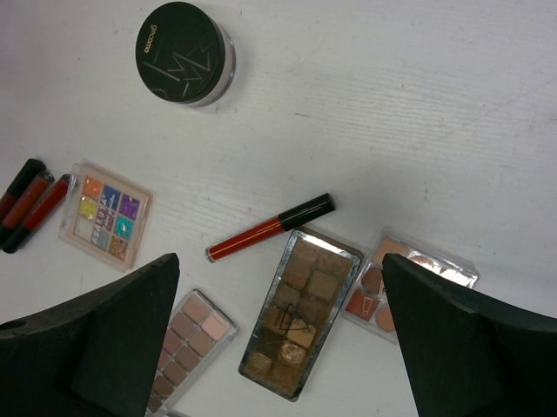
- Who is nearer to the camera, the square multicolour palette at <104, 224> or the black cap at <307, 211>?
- The black cap.
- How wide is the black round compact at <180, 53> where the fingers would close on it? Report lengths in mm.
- About 67 mm.
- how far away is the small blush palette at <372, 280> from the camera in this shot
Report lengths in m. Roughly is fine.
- About 0.23 m.
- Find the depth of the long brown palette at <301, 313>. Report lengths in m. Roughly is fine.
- About 0.25 m.
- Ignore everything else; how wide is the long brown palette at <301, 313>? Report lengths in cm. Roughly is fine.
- About 5 cm.
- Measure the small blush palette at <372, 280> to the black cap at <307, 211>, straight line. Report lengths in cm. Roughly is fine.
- About 6 cm.
